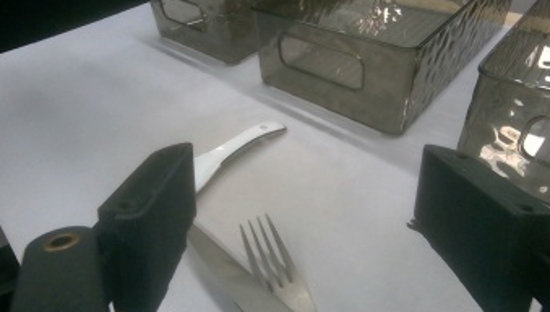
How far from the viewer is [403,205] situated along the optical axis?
0.230 meters

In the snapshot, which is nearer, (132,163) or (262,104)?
(132,163)

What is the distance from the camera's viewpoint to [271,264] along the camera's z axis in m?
0.209

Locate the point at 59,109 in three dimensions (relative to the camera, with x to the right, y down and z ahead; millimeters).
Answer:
(-216, -46, 348)

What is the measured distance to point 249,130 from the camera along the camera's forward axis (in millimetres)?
295

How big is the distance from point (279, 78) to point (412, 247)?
0.623 feet

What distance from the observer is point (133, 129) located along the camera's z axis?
1.032 ft

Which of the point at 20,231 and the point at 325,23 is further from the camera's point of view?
the point at 325,23

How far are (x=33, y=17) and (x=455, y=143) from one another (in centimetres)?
109.6

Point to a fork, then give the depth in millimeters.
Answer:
(275, 270), 206 millimeters

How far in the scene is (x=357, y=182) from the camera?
0.812 ft

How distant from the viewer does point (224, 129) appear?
304 mm

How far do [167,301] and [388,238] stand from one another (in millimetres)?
132

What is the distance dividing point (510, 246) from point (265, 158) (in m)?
0.214

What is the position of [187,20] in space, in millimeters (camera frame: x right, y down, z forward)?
(-98, -152, 389)

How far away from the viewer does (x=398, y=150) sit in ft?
0.876

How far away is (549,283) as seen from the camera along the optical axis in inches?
2.54

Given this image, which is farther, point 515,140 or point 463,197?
point 515,140

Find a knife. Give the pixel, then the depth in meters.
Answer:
(244,288), 0.184 meters
